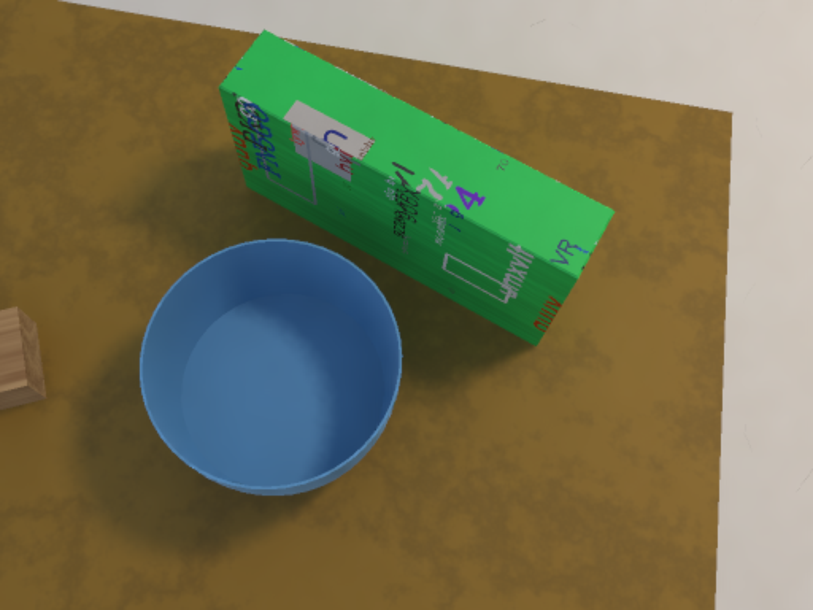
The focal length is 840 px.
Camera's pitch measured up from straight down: 21°
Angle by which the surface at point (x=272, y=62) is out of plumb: 90°
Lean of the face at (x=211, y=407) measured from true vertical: 90°
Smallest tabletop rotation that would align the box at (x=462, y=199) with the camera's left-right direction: 30°
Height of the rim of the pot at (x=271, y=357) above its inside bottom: 4.9cm
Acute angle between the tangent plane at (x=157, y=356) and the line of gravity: 4°
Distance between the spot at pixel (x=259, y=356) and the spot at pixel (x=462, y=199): 12.8cm
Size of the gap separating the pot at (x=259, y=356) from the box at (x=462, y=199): 2.8cm
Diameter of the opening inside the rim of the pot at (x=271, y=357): 10.6cm
